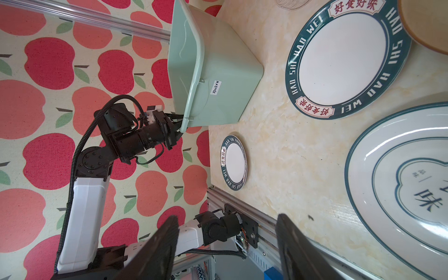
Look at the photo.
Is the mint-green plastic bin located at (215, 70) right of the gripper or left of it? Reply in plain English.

Relative to my fingers, the mint-green plastic bin located at (215, 70) is on my left.

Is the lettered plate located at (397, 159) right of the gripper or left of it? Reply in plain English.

Relative to my fingers, the lettered plate located at (397, 159) is on my right.

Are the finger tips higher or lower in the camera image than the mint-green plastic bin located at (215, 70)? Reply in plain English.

The finger tips are lower in the camera image.

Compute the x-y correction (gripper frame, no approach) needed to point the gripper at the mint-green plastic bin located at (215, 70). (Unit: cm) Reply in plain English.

The sideways and vertical offset from the gripper's axis to the mint-green plastic bin located at (215, 70) is 2.1cm left and 4.7cm up.

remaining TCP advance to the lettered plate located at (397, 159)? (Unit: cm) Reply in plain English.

Along the tool axis, the lettered plate located at (397, 159) sits beyond the tool tip by 10.1cm.

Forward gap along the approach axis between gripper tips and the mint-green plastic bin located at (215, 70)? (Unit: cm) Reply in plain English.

Along where the gripper points, the separation between its tips and the mint-green plastic bin located at (215, 70) is 32.4cm.

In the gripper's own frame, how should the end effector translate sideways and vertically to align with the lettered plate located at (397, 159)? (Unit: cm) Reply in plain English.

The in-plane displacement from the gripper axis to the lettered plate located at (397, 159) amounts to 22.2cm right and 3.0cm down.

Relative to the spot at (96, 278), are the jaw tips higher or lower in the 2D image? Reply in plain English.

In the 2D image, the jaw tips appear higher than the spot at (96, 278).

